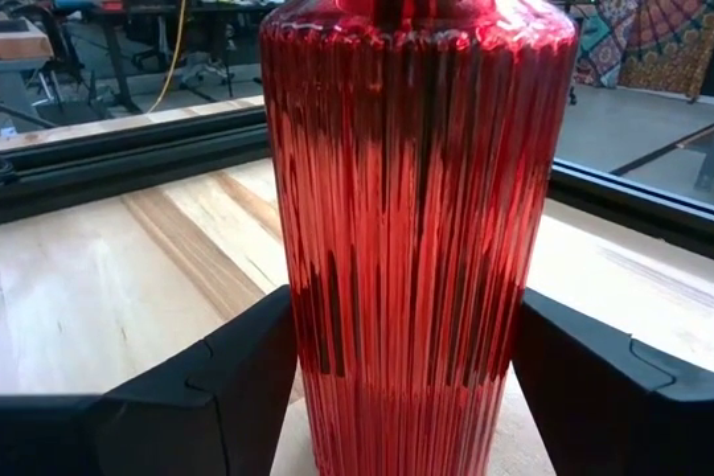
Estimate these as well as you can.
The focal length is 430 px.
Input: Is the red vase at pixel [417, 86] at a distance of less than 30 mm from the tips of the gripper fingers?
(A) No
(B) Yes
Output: (A)
